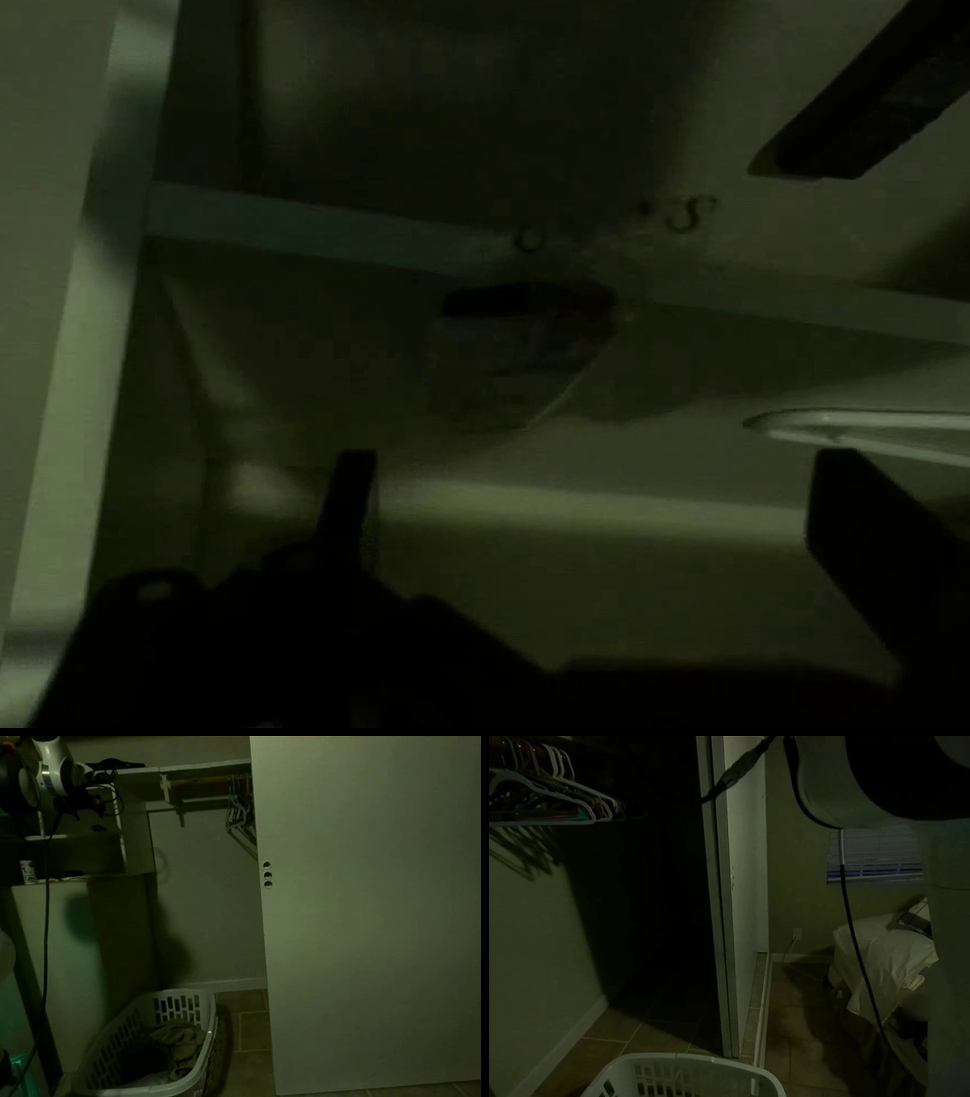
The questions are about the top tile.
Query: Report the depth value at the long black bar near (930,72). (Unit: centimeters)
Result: 37.1
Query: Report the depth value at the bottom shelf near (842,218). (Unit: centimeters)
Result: 56.9
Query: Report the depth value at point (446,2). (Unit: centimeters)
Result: 36.9
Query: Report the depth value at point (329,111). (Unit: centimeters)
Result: 45.4
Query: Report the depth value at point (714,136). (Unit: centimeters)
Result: 47.5
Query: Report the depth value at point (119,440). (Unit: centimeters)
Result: 16.3
